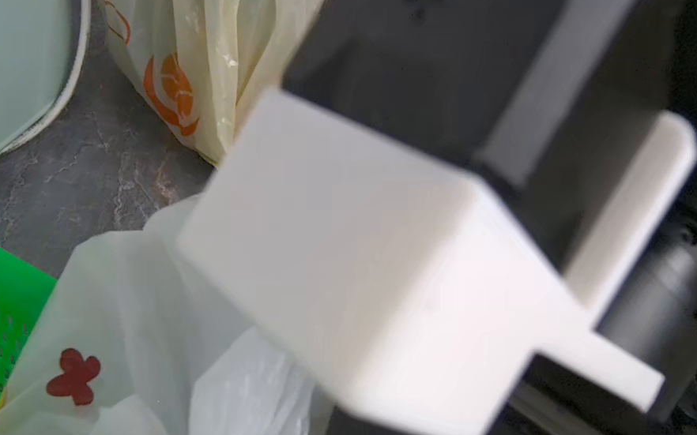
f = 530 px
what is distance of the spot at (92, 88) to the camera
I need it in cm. 47.0 cm
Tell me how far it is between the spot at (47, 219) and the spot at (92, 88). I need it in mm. 156 mm
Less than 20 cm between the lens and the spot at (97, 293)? yep
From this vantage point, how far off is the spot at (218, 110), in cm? 38.0 cm
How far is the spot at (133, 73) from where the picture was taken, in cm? 42.0 cm
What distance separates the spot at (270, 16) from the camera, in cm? 37.2 cm
